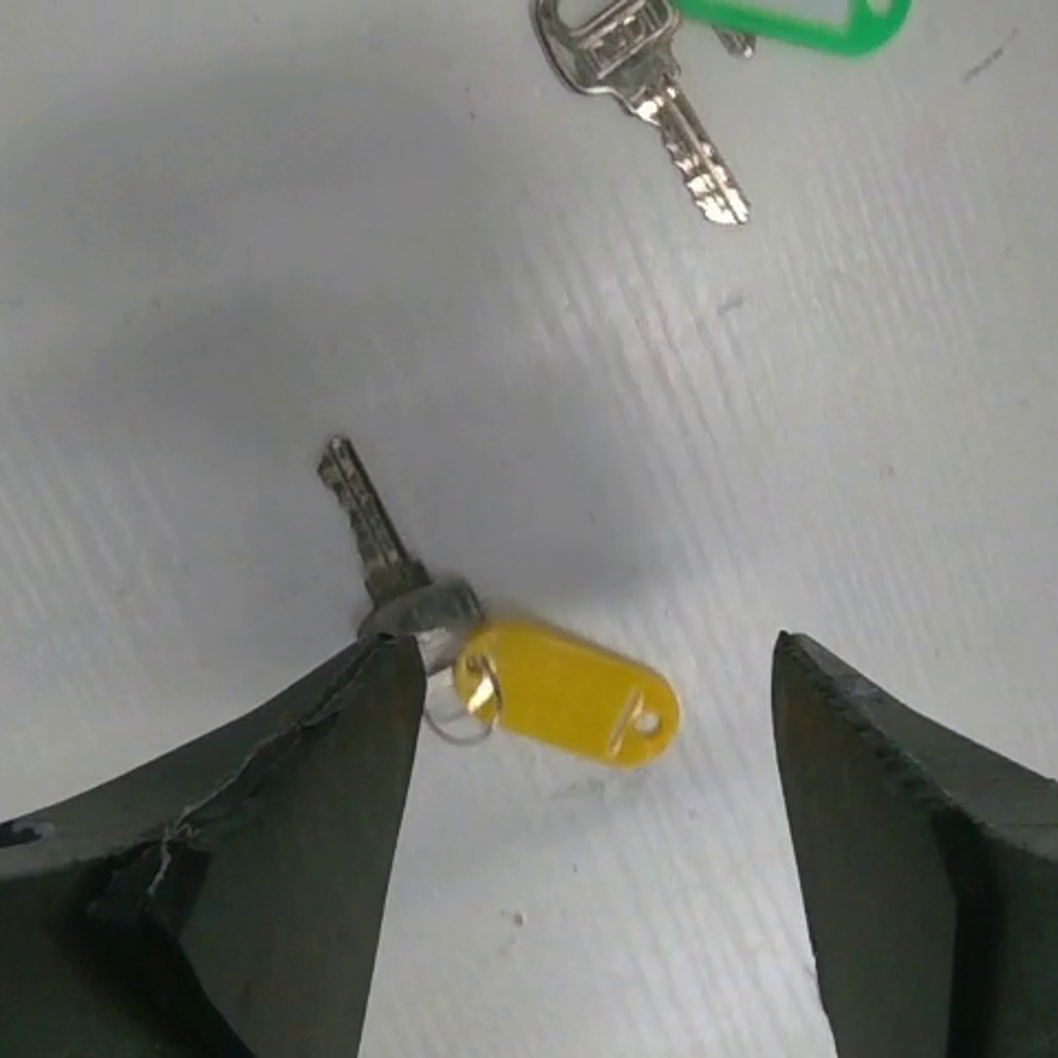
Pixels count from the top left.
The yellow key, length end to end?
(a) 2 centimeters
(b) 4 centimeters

(b) 4 centimeters

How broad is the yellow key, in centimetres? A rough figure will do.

2 centimeters

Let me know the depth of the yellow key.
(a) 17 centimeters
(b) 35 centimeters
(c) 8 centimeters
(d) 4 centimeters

(a) 17 centimeters

